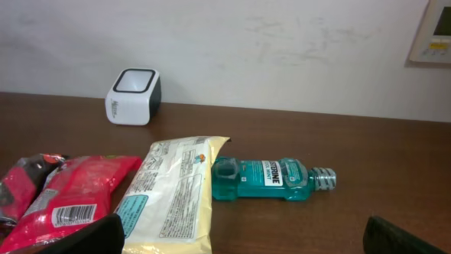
By how much should the gripper move forward to bring its tips level with the bottle, in inches?

8.2 inches.

Ignoring left-right and up-down, how far ahead of the fingers along the tool axis is the barcode near 72,215, in inches?

5.2 inches.

Where does the barcode near 72,215 sit, left or right, with respect to the gripper?

Left.

Can you see if the bottle is left of the fingertips?

No.

